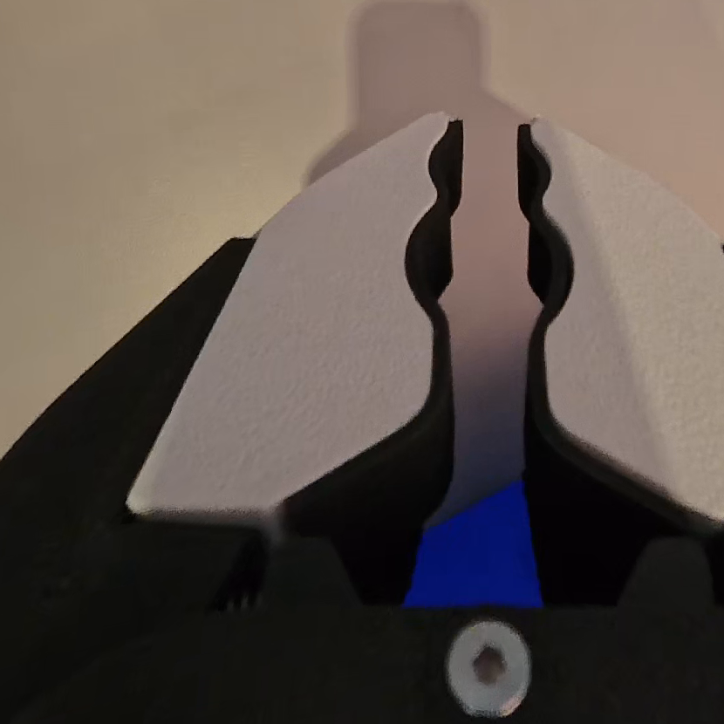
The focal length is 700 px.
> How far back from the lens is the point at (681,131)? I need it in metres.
0.262 m
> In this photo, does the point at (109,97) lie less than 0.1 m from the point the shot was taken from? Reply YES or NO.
NO
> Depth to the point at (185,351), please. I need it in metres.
0.084 m
